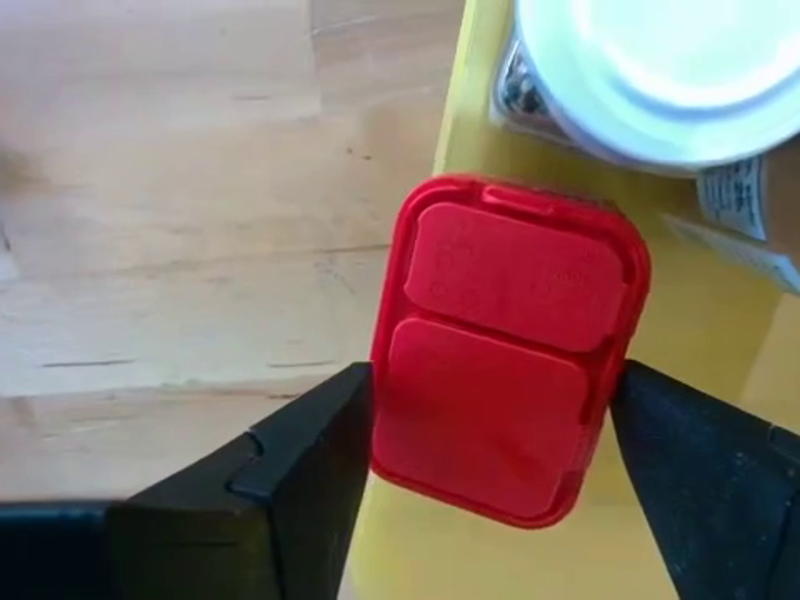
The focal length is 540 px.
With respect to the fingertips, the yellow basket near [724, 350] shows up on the right side of the frame.
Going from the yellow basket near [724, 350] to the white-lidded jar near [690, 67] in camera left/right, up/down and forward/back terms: 6 cm left, 5 cm up and 12 cm back.
